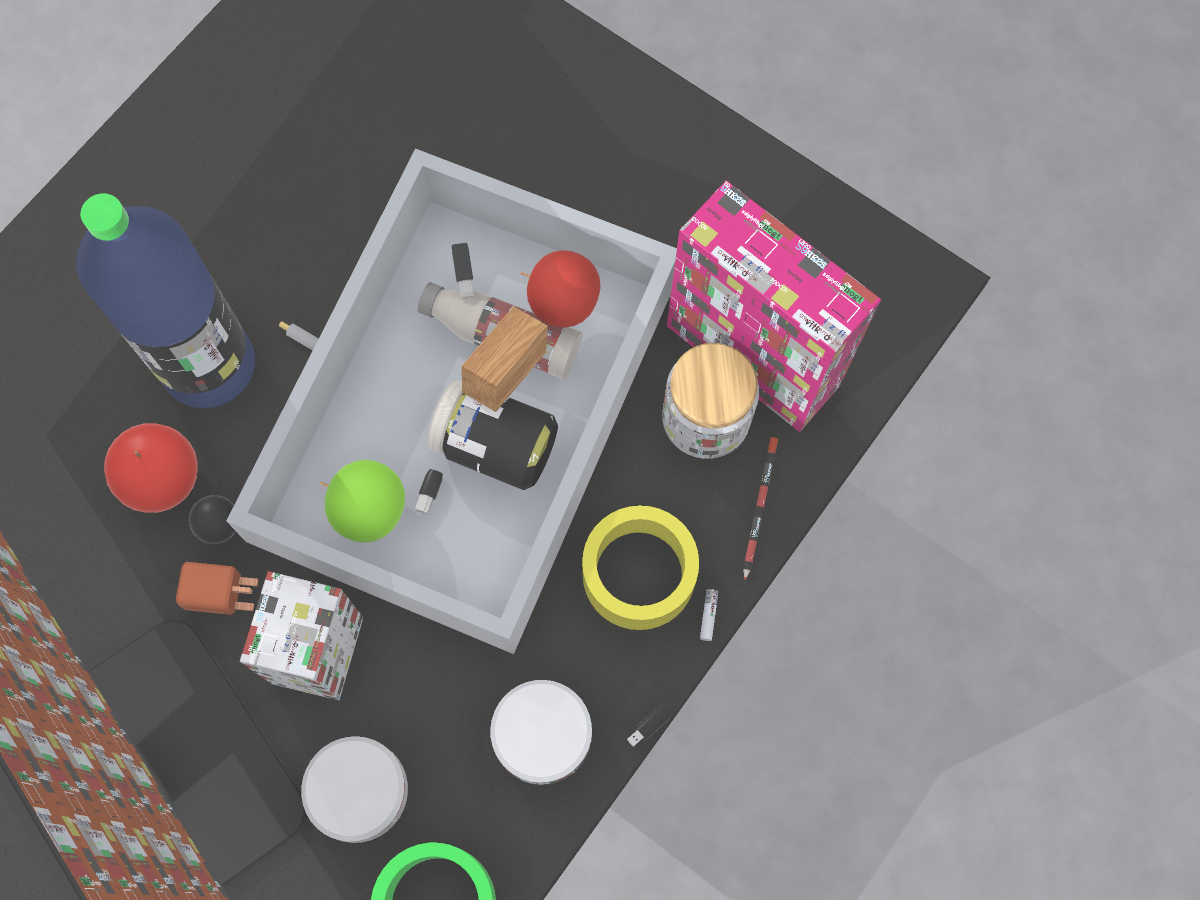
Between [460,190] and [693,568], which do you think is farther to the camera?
[460,190]

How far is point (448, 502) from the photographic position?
1329mm

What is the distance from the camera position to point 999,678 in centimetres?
190.2

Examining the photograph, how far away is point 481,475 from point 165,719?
0.343m

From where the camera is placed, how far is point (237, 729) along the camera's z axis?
126.1cm

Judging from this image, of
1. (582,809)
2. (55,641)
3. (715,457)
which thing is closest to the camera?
(55,641)

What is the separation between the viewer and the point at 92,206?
1.074 meters

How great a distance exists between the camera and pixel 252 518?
1249 millimetres

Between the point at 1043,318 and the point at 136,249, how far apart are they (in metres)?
1.347

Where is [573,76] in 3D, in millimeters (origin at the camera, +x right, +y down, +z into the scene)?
(-26, -368, 1461)

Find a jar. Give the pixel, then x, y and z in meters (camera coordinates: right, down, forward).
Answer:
[493, 437], at (-0.092, -0.011, 1.274)

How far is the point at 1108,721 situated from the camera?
188.7cm

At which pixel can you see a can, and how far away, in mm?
(354, 789), 1223 mm

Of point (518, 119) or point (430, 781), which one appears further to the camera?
point (518, 119)

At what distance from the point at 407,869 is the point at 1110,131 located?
1.508 meters

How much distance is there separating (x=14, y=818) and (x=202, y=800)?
16.0cm

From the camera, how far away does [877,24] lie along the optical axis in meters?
2.185

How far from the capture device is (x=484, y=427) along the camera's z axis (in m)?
1.275

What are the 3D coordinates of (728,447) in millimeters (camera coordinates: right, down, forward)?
(114, -2, 1320)
